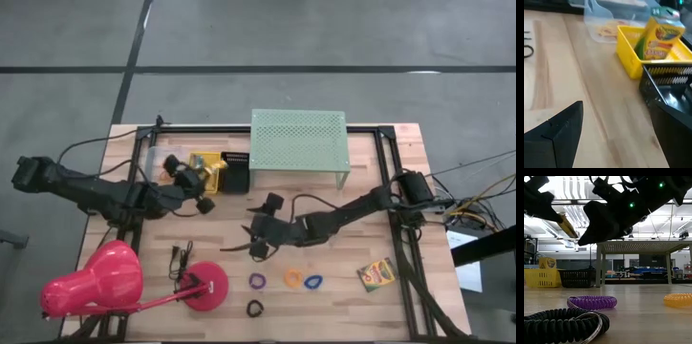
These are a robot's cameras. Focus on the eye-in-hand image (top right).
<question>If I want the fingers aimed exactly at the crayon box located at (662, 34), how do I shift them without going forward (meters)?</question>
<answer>right 0.097 metres / up 0.040 metres</answer>
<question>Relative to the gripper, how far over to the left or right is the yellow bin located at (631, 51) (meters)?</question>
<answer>right 0.034 metres</answer>
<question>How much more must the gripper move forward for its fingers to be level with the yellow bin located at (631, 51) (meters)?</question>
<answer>0.181 metres</answer>
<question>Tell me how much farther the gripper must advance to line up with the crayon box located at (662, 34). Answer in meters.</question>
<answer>0.209 metres</answer>
